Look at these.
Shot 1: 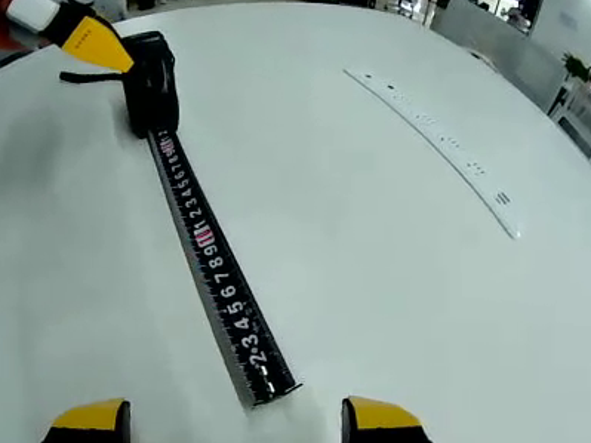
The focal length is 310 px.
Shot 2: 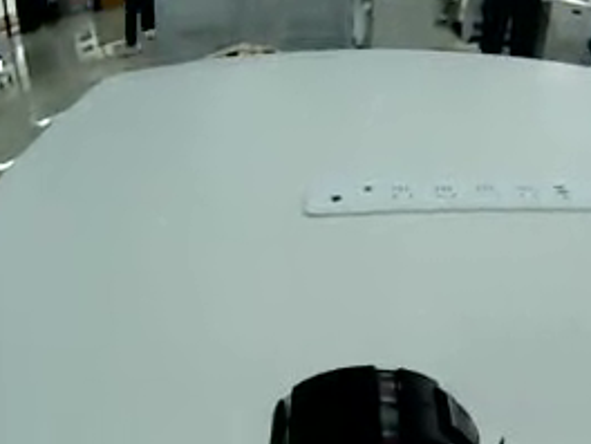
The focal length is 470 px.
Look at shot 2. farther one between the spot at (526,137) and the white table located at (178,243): spot at (526,137)
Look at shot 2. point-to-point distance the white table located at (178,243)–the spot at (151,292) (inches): 2.5
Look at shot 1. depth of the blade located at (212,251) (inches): 6.9
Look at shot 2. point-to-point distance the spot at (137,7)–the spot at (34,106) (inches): 84.0
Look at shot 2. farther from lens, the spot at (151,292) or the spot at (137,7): spot at (137,7)
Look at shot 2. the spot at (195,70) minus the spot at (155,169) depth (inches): 13.5
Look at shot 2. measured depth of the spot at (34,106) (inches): 144.8
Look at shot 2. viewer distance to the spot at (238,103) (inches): 27.2
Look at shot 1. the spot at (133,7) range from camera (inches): 116.8
